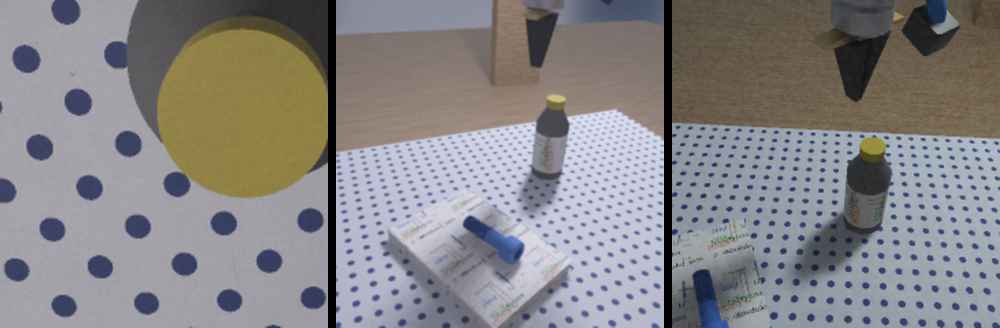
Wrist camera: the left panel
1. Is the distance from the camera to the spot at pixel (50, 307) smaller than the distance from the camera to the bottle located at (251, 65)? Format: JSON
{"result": false}
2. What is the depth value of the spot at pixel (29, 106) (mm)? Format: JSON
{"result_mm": 309}
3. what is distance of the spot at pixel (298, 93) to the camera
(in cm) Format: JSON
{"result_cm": 15.2}
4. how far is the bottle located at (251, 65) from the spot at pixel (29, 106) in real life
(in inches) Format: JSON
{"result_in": 6.6}
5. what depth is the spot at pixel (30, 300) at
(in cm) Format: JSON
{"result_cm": 33.3}
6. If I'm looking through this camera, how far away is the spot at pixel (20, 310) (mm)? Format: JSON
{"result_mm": 335}
